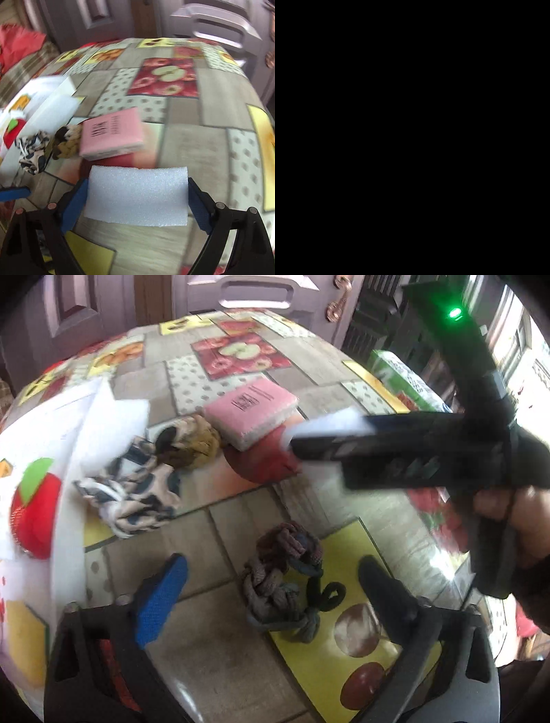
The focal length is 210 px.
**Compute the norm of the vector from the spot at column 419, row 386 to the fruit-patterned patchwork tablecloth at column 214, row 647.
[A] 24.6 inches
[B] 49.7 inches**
A

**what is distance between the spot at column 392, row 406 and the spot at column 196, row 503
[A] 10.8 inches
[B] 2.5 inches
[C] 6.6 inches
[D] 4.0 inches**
A

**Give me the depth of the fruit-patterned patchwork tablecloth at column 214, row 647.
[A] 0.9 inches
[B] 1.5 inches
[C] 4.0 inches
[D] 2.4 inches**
C

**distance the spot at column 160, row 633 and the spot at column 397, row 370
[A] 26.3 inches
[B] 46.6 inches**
A

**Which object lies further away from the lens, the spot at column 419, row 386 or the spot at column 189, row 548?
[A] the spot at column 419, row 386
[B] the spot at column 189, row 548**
A

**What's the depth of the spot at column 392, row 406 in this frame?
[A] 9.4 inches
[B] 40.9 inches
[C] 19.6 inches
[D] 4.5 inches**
A

